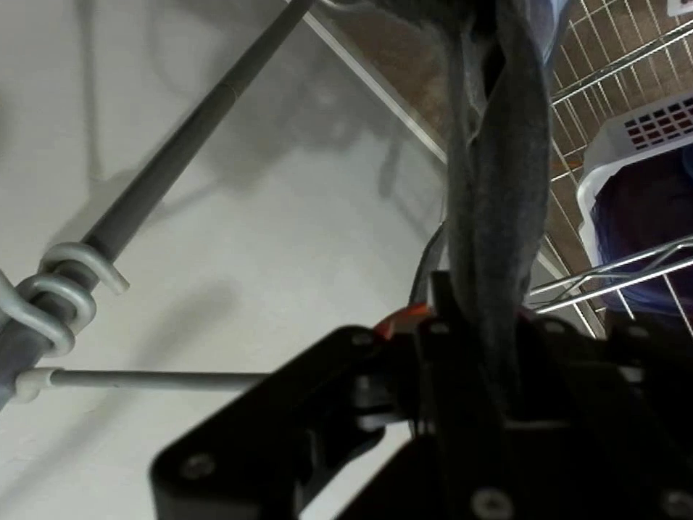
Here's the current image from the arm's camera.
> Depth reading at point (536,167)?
approx. 130 mm
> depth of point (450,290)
approx. 152 mm
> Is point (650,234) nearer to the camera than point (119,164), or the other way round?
point (650,234)
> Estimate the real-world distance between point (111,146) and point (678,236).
approx. 612 mm
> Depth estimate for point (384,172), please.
approx. 1071 mm
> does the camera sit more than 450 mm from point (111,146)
yes
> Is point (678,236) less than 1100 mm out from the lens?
yes
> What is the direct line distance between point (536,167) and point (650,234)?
approx. 454 mm
